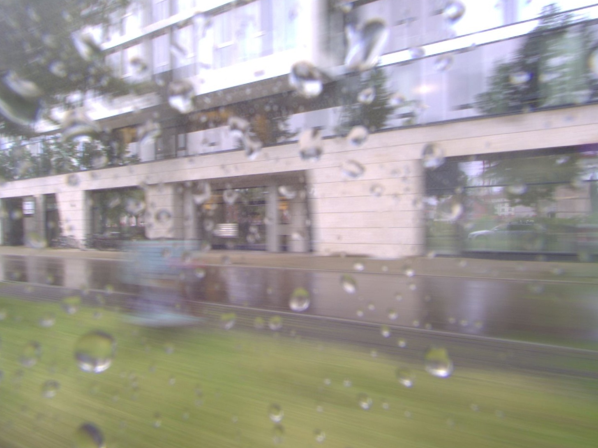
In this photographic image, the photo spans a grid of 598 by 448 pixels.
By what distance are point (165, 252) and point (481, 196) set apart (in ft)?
43.6

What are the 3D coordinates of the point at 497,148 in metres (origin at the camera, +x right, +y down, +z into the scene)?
(6.62, -2.43, 14.11)

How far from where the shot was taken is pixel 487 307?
7.45m

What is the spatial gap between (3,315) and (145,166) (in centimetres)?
1804

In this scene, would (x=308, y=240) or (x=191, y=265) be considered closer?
(x=191, y=265)

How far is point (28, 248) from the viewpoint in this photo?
24126 millimetres

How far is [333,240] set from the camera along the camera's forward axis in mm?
16886

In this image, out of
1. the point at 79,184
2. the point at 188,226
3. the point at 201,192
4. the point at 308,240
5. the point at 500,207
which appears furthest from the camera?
the point at 79,184

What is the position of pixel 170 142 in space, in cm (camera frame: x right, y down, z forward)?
(-144, -88, 445)

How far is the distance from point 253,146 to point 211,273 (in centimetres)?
839

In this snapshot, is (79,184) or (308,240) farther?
(79,184)

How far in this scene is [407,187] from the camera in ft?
50.9

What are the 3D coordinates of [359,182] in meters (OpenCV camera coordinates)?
(2.40, -1.58, 16.33)

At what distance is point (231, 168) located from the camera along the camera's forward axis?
63.6 feet

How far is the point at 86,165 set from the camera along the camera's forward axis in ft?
83.1

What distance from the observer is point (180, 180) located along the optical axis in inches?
830

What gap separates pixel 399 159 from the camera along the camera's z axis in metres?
15.6

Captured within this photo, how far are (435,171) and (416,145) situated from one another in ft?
3.87

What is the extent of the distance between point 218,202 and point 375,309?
36.6 feet

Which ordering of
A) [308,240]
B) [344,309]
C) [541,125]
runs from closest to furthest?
[541,125] < [344,309] < [308,240]

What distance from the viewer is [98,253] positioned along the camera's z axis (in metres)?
19.9

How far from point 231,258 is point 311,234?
16.9 feet

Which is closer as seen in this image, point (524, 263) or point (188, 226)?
point (524, 263)
